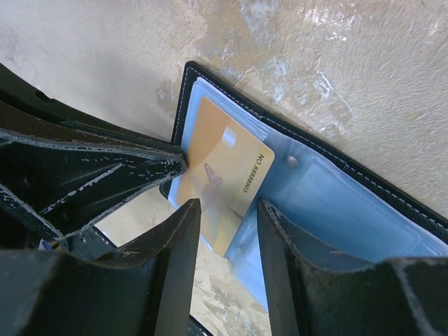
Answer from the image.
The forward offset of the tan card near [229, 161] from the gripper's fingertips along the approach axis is 15 mm.
